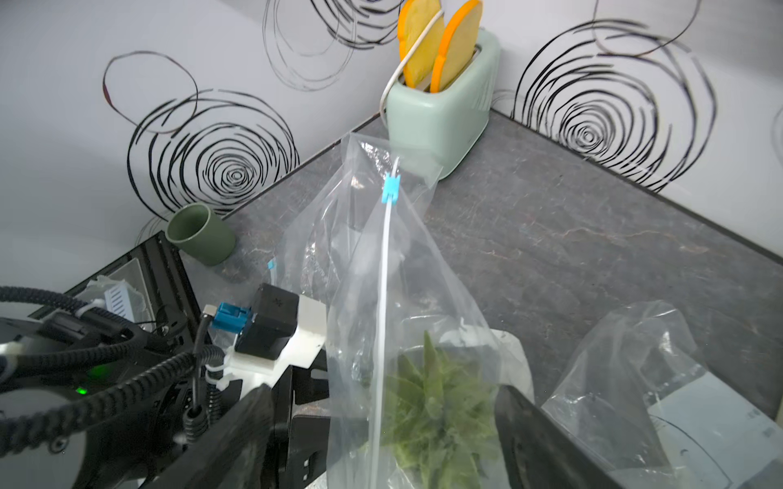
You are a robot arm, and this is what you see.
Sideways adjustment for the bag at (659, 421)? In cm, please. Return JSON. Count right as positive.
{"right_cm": 28.5}

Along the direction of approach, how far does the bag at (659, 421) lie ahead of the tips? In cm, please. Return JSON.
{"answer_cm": 11.6}

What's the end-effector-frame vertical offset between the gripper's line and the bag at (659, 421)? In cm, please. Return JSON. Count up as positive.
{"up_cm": -19.4}

